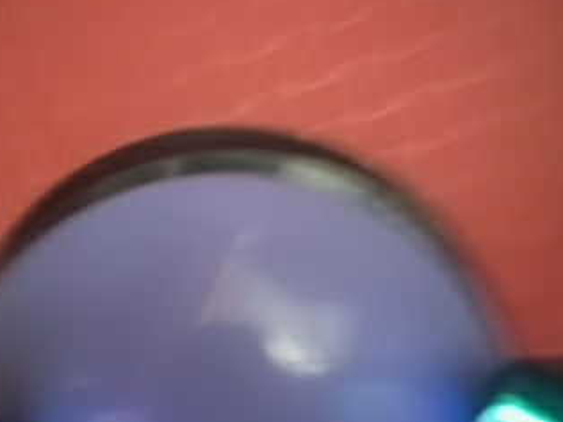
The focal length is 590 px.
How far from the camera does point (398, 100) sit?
0.102 m

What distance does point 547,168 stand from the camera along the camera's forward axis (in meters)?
0.104

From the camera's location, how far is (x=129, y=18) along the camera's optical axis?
0.097 metres

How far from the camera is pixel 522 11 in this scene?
10.5 centimetres

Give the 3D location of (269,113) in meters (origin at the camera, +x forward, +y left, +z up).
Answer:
(0.099, 0.002, 0.016)

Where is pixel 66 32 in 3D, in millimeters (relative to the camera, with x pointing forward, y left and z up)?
(96, 35, 29)

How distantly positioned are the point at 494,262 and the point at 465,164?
18mm

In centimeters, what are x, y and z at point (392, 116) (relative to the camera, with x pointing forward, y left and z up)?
(10.1, -1.9, 1.6)

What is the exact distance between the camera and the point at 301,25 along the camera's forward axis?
0.329 ft

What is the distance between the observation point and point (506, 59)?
104 millimetres

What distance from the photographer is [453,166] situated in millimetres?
102

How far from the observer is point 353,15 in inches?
3.99

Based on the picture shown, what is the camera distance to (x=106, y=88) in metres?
0.096
